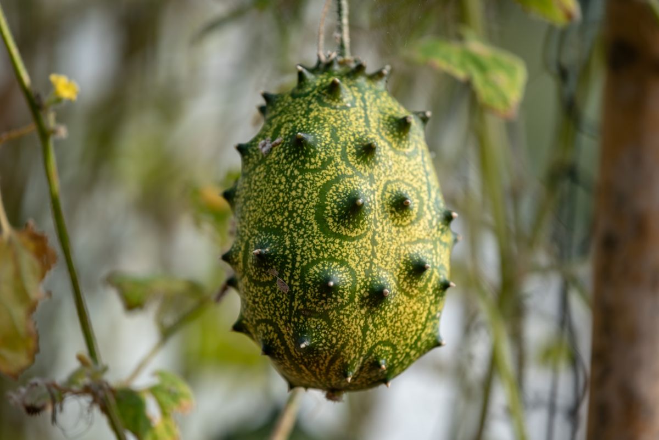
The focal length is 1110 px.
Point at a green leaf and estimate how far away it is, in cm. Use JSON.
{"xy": [479, 70], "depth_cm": 46.4}
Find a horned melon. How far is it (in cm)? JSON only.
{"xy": [339, 233], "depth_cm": 34.7}
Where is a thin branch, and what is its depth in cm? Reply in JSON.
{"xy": [167, 337], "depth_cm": 46.0}
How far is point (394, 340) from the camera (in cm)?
35.4
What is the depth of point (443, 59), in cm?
45.1
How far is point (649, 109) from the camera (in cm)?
44.7
